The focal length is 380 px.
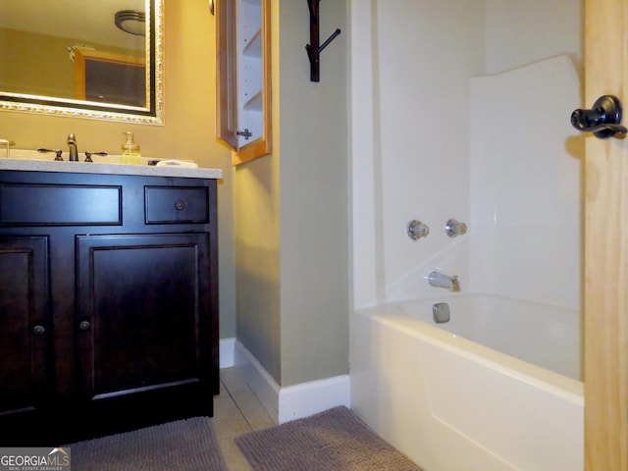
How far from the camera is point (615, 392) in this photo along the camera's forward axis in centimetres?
53

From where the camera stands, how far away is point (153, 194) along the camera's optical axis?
3.94 feet

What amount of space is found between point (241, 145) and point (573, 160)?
1.32 meters

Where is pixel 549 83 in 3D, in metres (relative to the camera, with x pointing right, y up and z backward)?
(0.92, 0.60, -1.48)

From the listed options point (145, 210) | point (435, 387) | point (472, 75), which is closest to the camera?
point (435, 387)

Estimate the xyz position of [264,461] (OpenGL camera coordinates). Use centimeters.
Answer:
(-15, -67, -111)

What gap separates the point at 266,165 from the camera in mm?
1416

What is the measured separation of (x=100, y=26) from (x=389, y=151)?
1311 millimetres

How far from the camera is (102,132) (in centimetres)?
159

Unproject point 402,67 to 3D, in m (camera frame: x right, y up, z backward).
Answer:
(0.35, 0.66, -1.47)

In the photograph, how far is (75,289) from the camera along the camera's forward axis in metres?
1.12

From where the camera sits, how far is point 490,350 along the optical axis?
0.94 m

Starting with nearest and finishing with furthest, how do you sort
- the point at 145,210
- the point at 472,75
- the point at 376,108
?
the point at 145,210 → the point at 376,108 → the point at 472,75

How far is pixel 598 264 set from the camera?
55 centimetres

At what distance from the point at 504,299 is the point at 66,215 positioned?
1.62 meters

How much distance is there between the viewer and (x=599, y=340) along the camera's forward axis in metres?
0.55

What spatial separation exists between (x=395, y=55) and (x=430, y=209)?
621mm

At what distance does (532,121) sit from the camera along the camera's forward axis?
154cm

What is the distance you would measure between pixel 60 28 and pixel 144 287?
1.14 m

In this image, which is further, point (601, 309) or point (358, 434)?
point (358, 434)

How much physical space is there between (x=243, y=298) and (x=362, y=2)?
1.30m

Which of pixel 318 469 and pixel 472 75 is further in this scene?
pixel 472 75

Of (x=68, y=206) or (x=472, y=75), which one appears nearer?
(x=68, y=206)
